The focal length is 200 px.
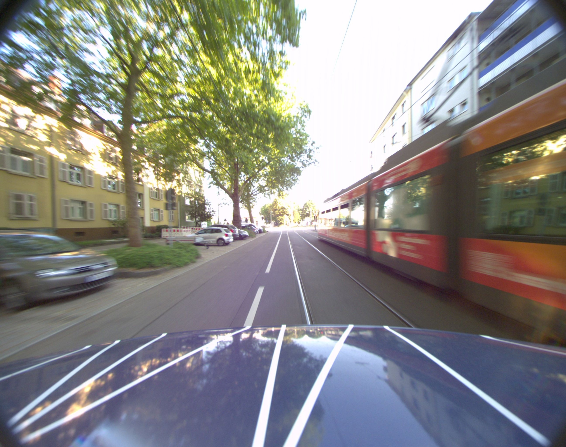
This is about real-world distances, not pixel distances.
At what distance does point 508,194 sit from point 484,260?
906 mm

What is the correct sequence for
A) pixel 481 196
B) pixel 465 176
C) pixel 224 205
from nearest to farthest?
pixel 481 196, pixel 465 176, pixel 224 205

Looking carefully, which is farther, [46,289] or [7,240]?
[7,240]

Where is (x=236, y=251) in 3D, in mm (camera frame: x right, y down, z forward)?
(-3281, 1743, 13582)

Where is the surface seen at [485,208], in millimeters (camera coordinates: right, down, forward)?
(2787, -243, 2749)

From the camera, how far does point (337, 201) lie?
34.9 feet

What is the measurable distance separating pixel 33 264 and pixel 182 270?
3995 mm

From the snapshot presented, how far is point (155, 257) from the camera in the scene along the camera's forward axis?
7.15 metres

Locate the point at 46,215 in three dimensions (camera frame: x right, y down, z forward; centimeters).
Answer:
(-1744, -76, 1459)

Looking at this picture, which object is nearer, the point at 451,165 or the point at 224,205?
the point at 451,165

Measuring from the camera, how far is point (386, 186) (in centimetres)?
549

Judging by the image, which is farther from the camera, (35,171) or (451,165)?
(35,171)

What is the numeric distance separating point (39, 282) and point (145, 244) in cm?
461

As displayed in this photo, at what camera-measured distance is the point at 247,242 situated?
1913cm

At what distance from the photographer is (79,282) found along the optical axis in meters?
4.33

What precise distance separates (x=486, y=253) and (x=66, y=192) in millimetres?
24314

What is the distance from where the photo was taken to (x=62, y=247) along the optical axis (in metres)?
5.23

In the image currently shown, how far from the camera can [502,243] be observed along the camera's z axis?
8.40 feet

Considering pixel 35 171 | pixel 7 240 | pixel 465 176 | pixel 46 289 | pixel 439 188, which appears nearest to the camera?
pixel 465 176

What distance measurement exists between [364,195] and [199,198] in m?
32.1

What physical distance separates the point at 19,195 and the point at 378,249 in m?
21.6

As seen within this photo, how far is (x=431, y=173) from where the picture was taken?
3.77 m

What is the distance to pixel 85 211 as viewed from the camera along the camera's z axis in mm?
17440
